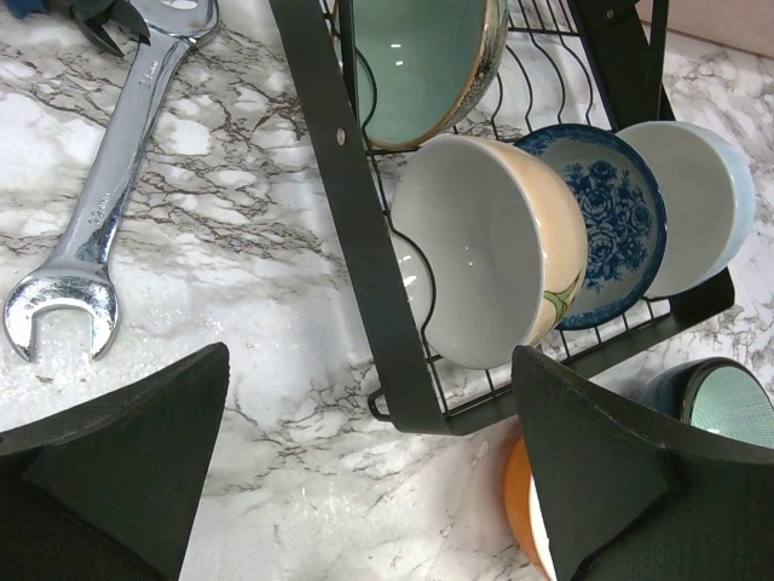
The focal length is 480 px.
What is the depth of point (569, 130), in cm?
26.8
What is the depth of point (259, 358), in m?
0.25
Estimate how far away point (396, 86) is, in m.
0.26
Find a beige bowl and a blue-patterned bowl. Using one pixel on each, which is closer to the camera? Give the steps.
Beige bowl: at (496, 223), depth ≈ 23.0 cm
Blue-patterned bowl: at (613, 187), depth ≈ 26.1 cm
Compare the depths: 23.0 < 26.1
Answer: beige bowl
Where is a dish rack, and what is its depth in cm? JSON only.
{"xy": [589, 47], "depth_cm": 40.5}
